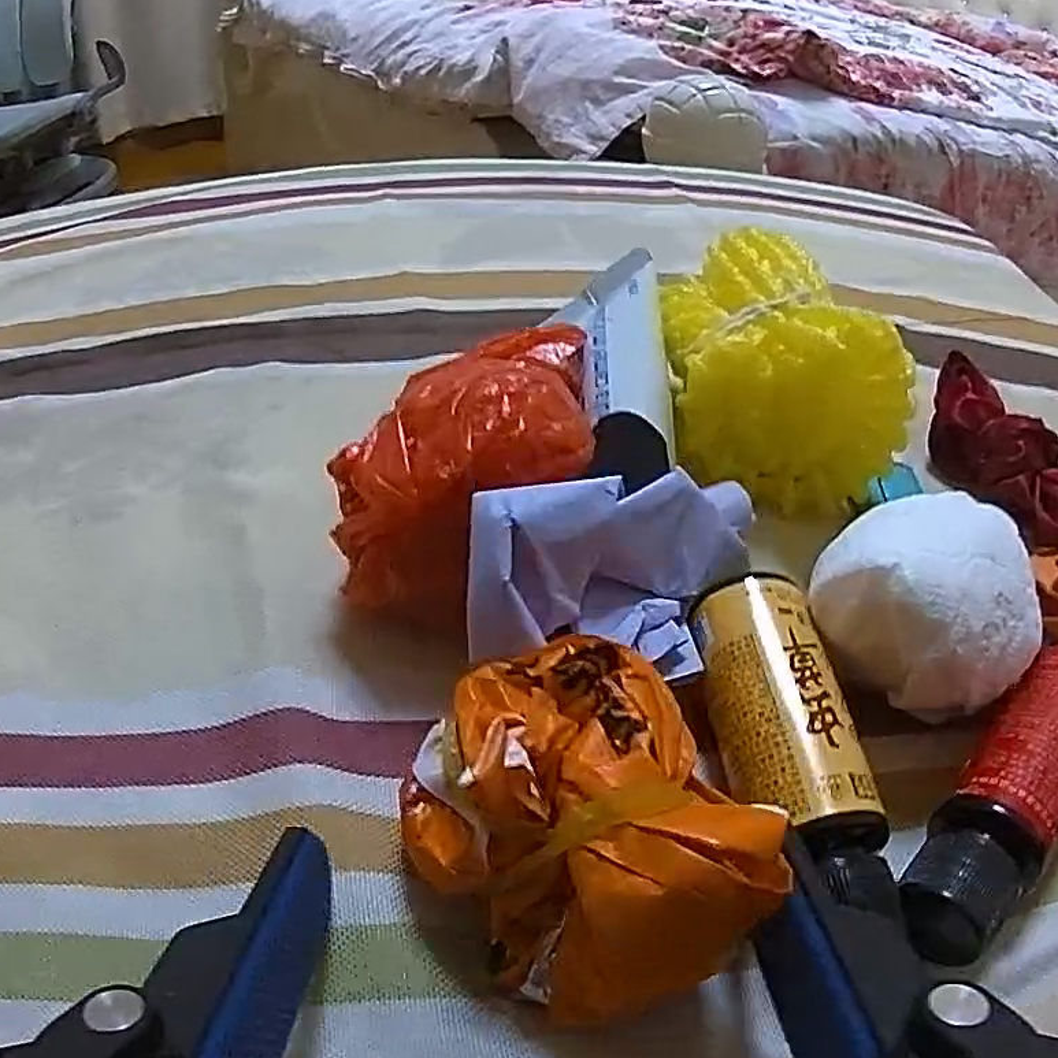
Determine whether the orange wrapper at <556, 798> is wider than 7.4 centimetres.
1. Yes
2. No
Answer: 2.
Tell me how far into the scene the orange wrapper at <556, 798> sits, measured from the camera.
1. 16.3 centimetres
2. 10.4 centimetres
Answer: 2.
